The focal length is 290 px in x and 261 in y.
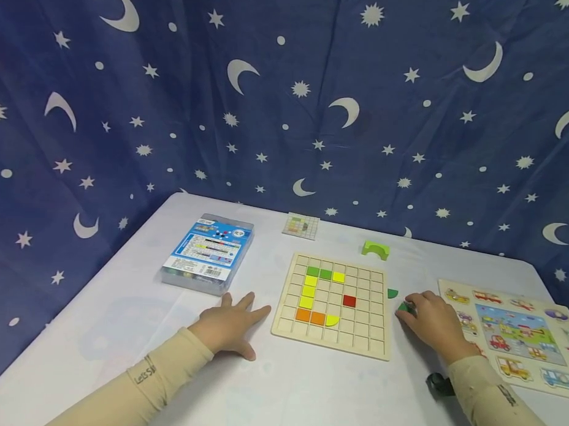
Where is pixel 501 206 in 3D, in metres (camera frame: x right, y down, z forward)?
(0.524, -0.016, 0.681)

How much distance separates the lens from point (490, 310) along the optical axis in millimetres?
621

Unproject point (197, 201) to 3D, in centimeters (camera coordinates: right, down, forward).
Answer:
(-23.8, -3.4, 81.9)

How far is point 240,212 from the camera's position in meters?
0.794

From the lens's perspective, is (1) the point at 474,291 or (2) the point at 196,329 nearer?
(2) the point at 196,329

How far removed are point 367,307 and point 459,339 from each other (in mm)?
171

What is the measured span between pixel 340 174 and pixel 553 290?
2.029 feet

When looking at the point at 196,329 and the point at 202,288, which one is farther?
the point at 202,288

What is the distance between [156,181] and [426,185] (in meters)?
0.674

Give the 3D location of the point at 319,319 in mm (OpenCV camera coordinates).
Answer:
(69, 230, 566)

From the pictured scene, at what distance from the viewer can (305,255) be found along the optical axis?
693 mm

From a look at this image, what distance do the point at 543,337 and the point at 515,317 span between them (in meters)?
0.060

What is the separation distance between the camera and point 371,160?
2.125 feet

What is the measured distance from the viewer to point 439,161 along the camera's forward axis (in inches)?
24.94

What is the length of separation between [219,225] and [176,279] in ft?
0.541

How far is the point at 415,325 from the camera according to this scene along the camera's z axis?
0.526 m

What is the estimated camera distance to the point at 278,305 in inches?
22.94

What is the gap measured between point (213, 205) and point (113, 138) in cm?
29.1

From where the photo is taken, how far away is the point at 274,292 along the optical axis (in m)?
0.604

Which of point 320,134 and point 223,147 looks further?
point 223,147

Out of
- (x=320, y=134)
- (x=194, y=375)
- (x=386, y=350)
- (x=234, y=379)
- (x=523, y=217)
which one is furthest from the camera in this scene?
(x=523, y=217)

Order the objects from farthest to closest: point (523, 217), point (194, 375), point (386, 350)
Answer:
point (523, 217), point (386, 350), point (194, 375)

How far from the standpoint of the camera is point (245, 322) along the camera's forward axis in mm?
474
